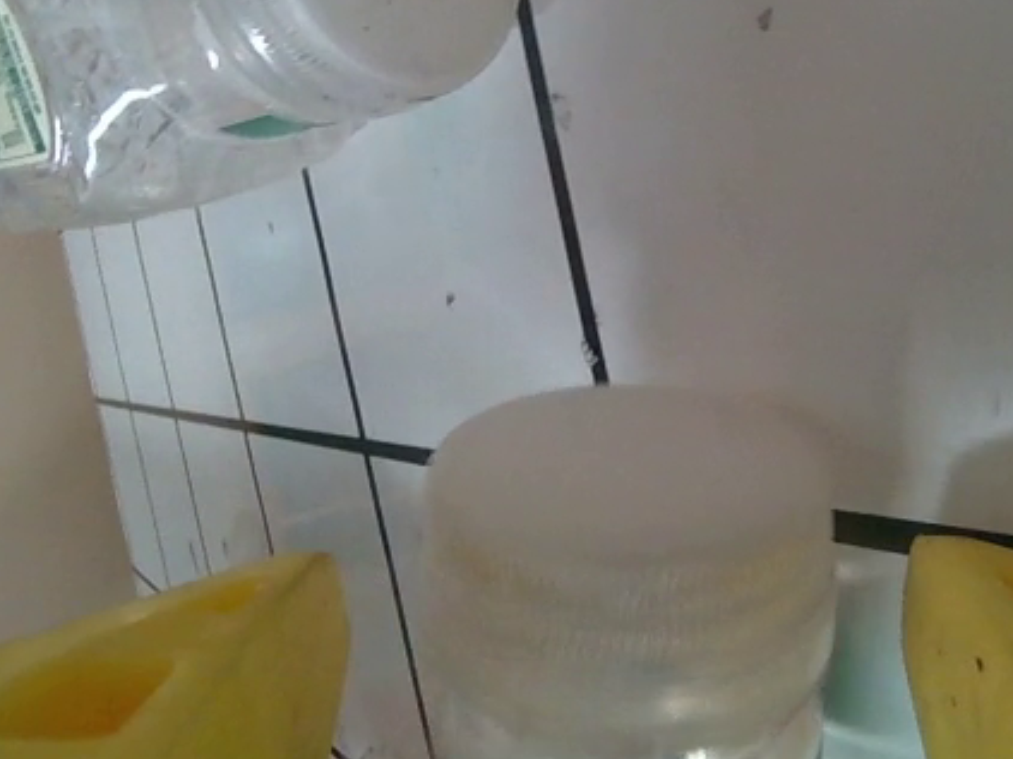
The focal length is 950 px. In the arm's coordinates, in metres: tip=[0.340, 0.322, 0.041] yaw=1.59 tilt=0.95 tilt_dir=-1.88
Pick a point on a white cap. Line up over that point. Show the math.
White cap: pixel (625, 524)
Spot straight below the gripper: (620, 595)
Offset right in the picture ≈ -0.003 m
Offset up in the picture ≈ 0.006 m
Picture right, in the arm's axes = (cos(yaw), sin(yaw)) = (cos(1.59), sin(1.59)) = (-0.019, 1.000)
Picture up, in the arm's axes = (-sin(yaw), cos(yaw)) = (-1.000, -0.019)
Move = offset right · picture right + offset up · picture up = -0.003 · (-0.019, 1.000) + 0.006 · (-1.000, -0.019) = (-0.006, -0.003) m
Goal = tip + move = (0.340, 0.322) + (-0.006, -0.003) = (0.334, 0.319) m
Length of the move = √((-0.006)² + (-0.003)²) = 0.007 m
Lined up already (within 0.02 m)? 0.007 < 0.02, so yes
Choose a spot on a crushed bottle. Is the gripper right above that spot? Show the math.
Crushed bottle: pixel (145, 44)
Spot straight below the gripper: (620, 595)
Offset right in the picture ≈ -0.088 m
Offset up in the picture ≈ 0.056 m
Picture right, in the arm's axes = (cos(yaw), sin(yaw)) = (cos(1.59), sin(1.59)) = (-0.019, 1.000)
Picture up, in the arm's axes = (-sin(yaw), cos(yaw)) = (-1.000, -0.019)
Move = offset right · picture right + offset up · picture up = -0.088 · (-0.019, 1.000) + 0.056 · (-1.000, -0.019) = (-0.054, -0.089) m
Goal = tip + move = (0.340, 0.322) + (-0.054, -0.089) = (0.286, 0.233) m
Length of the move = √((-0.054)² + (-0.089)²) = 0.104 m
Lined up (within 0.02 m)? 0.104 ≥ 0.02, so no
